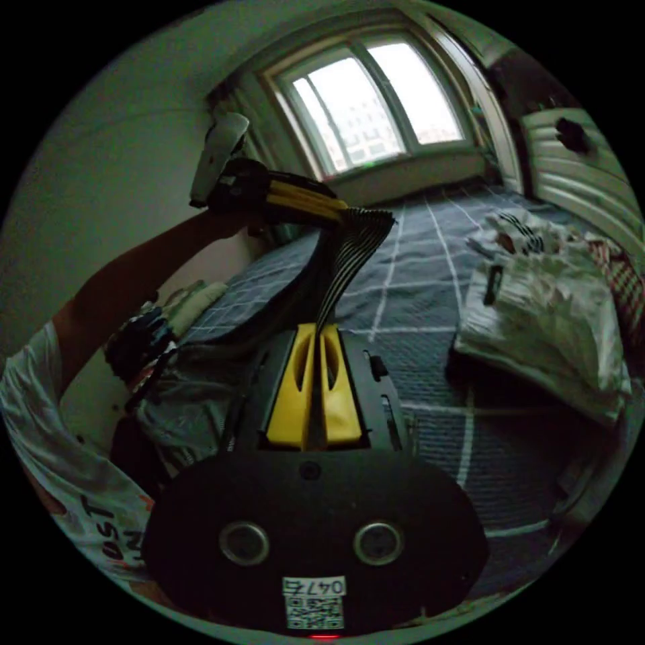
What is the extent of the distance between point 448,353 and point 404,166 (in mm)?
2488

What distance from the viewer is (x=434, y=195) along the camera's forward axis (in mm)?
1675

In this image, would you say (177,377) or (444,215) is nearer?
(177,377)

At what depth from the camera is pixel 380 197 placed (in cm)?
202.3

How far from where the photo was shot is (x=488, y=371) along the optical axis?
288 mm

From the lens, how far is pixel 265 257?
236.2 centimetres

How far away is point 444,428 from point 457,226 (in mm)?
1198

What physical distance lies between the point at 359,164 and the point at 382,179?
491mm

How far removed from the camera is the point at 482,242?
0.613 meters

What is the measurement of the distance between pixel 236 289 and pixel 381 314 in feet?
4.932

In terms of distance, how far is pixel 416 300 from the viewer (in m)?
0.592

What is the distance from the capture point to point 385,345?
51.0 cm

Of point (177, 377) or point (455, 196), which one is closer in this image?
point (177, 377)

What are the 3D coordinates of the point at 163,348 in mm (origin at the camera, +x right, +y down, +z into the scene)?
(-1172, 150, 1099)

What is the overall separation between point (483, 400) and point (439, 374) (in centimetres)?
11.7

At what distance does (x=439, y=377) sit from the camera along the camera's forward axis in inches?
14.52

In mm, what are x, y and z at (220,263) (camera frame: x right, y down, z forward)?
(-1340, -842, 2184)

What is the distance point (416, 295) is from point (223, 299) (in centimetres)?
164.8

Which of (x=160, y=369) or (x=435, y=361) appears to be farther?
(x=160, y=369)

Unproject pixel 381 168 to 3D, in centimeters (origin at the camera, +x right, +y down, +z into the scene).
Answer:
(74.3, -197.1, 178.5)

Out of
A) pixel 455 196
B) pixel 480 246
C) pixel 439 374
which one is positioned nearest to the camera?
pixel 439 374

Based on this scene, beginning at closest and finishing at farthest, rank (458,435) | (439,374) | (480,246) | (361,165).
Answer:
1. (458,435)
2. (439,374)
3. (480,246)
4. (361,165)

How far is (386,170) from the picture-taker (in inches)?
70.10
